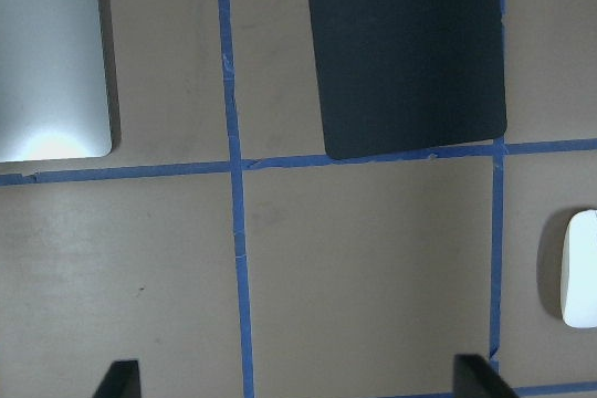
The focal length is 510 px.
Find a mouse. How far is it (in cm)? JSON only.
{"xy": [585, 268], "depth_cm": 46.8}
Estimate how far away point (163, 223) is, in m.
0.468
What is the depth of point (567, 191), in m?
0.473
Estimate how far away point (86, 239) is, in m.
0.469
